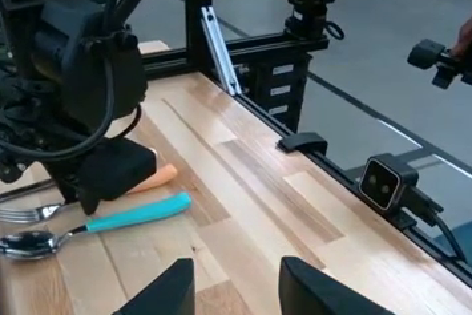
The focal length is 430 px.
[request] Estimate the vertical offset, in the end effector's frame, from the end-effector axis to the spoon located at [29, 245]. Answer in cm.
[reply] 11.8 cm down.
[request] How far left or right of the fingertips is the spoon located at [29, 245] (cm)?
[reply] 17.1 cm left.
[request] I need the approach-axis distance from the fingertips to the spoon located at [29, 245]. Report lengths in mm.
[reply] 263 mm.
